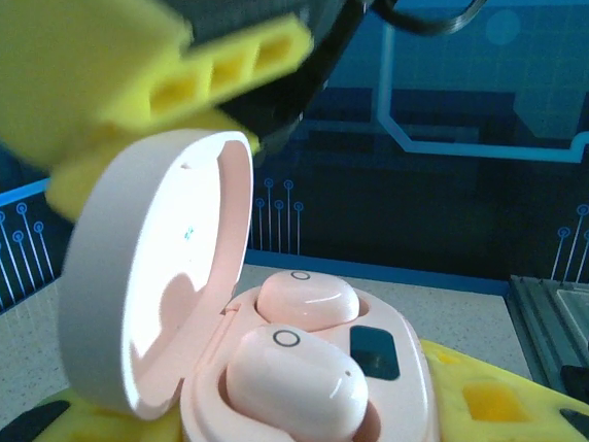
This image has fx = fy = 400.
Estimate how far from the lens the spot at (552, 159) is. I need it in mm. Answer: 565
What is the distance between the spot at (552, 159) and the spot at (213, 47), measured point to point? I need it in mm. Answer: 630
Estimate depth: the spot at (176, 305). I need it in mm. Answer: 79
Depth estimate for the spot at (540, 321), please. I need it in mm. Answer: 532
